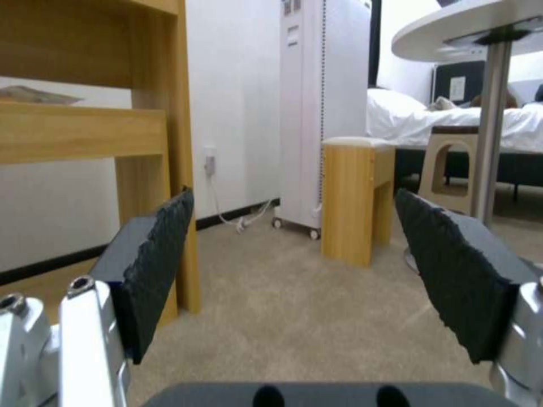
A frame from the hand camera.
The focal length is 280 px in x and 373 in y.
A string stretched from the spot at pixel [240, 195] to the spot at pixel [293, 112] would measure 25.8 in.
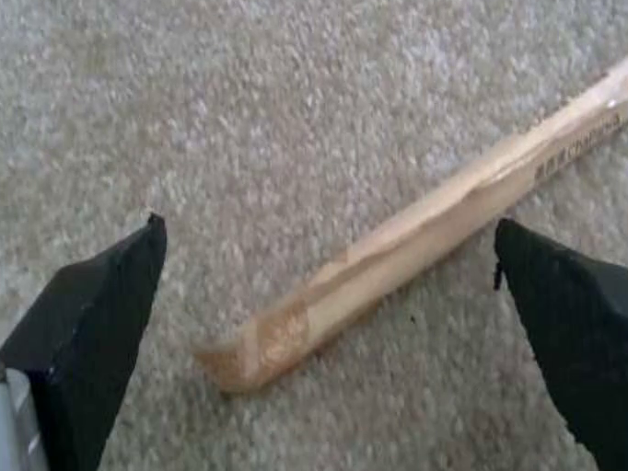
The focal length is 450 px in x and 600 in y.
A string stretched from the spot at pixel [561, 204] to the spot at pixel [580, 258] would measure 1.9 in.
